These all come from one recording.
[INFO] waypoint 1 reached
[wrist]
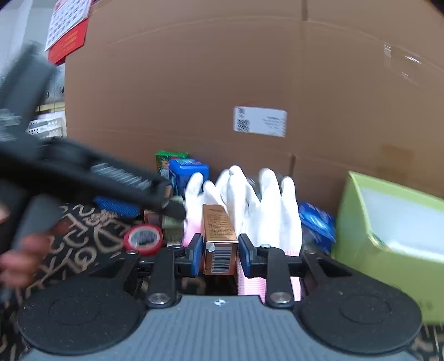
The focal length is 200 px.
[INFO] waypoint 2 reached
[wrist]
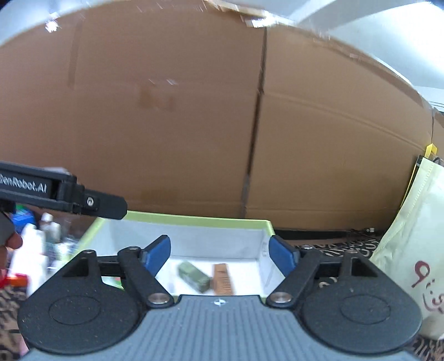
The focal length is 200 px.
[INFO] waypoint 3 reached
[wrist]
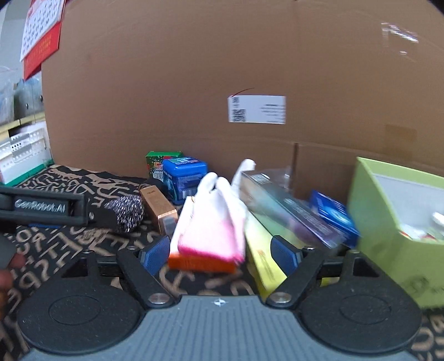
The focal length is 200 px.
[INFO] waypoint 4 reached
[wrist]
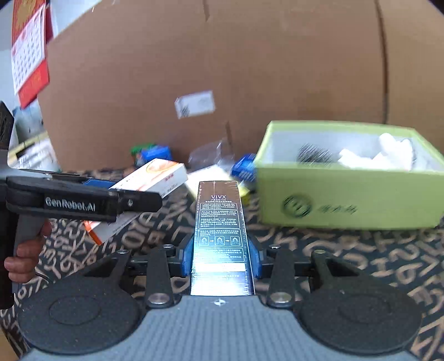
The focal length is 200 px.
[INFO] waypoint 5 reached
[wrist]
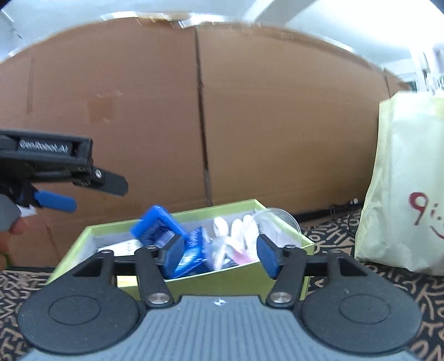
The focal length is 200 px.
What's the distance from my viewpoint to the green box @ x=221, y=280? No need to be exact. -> 174 millimetres
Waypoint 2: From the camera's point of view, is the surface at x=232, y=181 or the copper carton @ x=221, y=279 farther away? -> the surface at x=232, y=181
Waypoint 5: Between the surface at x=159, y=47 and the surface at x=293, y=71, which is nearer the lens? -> the surface at x=159, y=47
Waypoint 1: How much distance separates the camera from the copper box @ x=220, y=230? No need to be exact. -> 126 millimetres
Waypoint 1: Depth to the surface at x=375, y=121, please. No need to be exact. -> 247 millimetres
